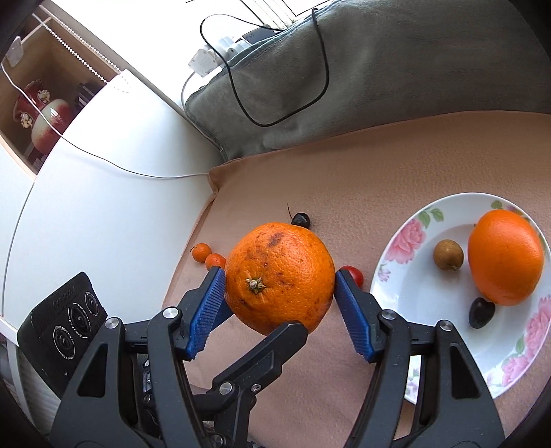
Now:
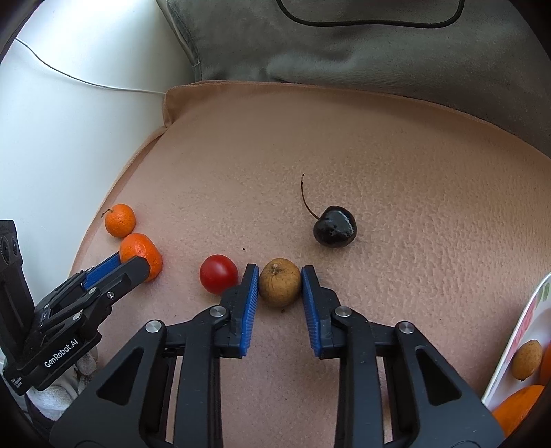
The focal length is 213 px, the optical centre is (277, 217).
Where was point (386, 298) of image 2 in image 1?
[326, 246]
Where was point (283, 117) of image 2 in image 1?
[278, 173]
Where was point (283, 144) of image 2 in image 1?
[279, 190]
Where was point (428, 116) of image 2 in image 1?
[352, 141]
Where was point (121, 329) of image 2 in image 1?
hidden
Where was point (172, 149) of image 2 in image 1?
[223, 207]
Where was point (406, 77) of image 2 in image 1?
[328, 127]
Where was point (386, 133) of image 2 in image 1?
[328, 165]
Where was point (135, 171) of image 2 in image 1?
[203, 224]
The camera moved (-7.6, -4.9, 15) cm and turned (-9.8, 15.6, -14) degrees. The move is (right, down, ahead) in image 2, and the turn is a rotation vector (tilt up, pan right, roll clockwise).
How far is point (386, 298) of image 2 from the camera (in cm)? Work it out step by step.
Match in image 1: (326, 246)
Lens distortion: too large to triangulate
Estimated depth ≈ 10.1 cm
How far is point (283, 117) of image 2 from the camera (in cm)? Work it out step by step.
Match in image 1: (278, 173)
Lens distortion: too large to triangulate
Estimated depth ≈ 19.8 cm
